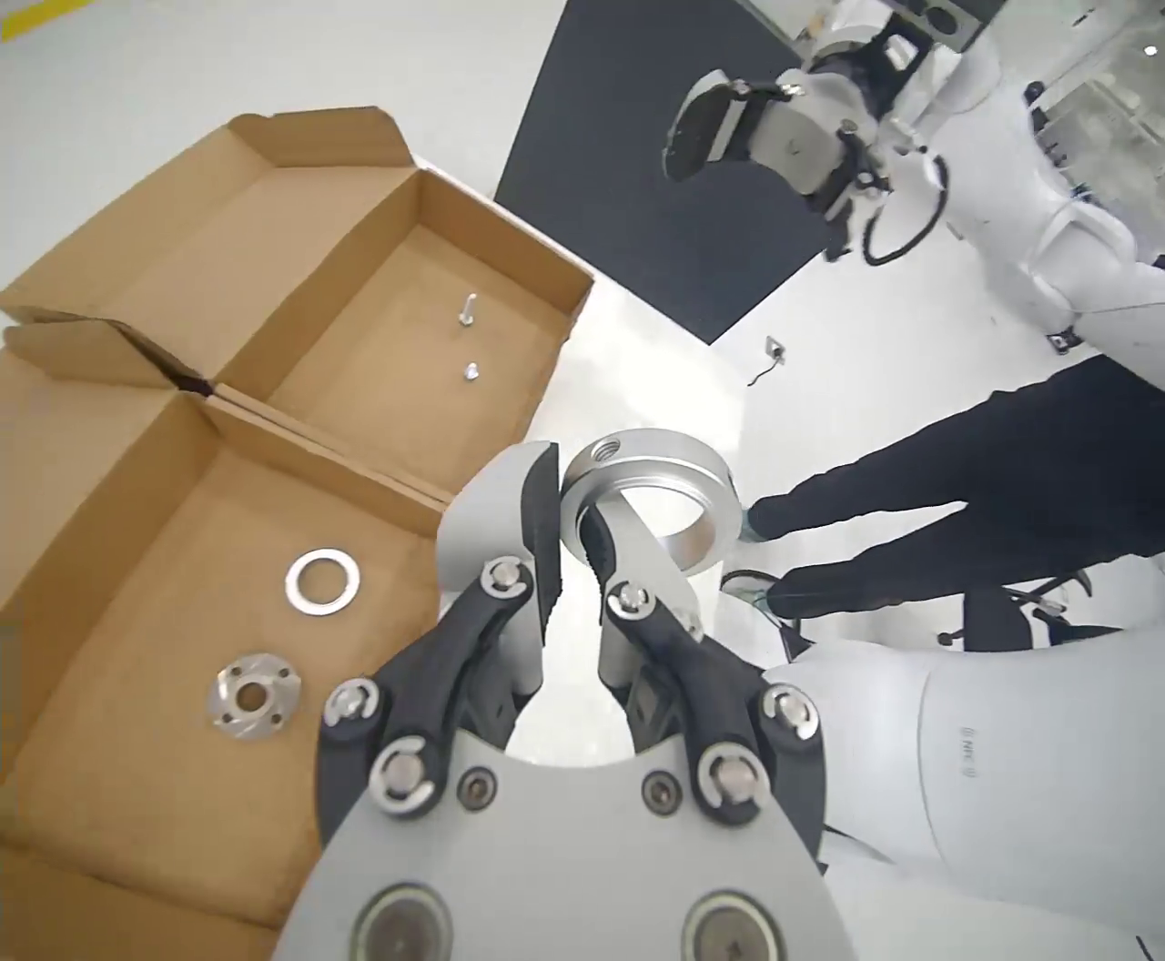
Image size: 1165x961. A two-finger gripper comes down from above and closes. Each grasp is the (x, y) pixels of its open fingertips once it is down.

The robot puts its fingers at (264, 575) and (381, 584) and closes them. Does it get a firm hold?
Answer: Yes

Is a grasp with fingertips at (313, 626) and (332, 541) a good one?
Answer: Yes

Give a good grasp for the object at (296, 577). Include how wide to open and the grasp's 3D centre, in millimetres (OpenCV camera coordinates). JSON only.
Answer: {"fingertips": [[274, 603], [369, 563]], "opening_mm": 71, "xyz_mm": [-188, 75, 334]}

